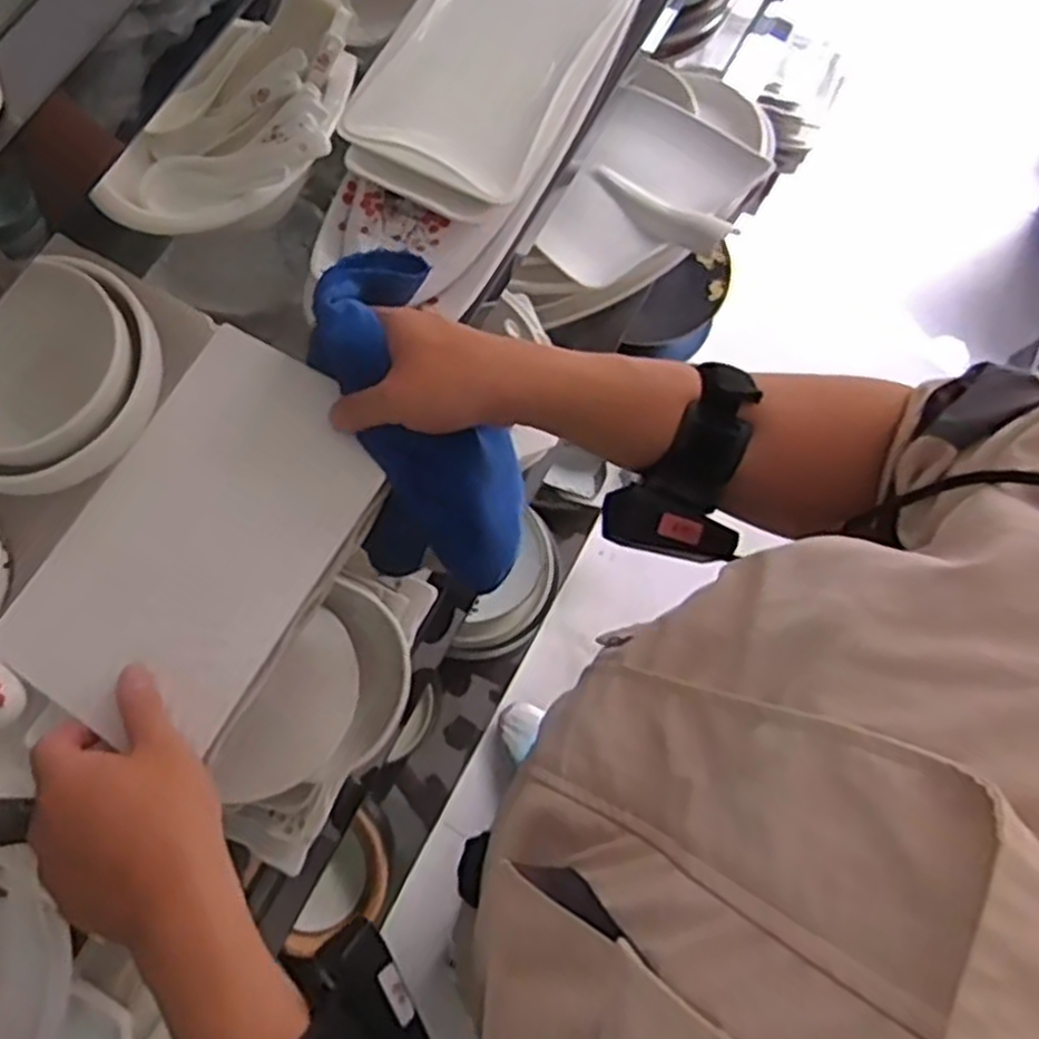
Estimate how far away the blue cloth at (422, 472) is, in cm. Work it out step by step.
Edge pixels: (366, 253), (471, 596)
Actual span ≈ 22.5 cm
Span in the image = √((471 − 366)² + (596 − 253)²) = 359 px
Focal length ≈ 840 px
Depth = focal length × actual span / span in the image = 840 × 22.5 / 359 = 52.6 cm
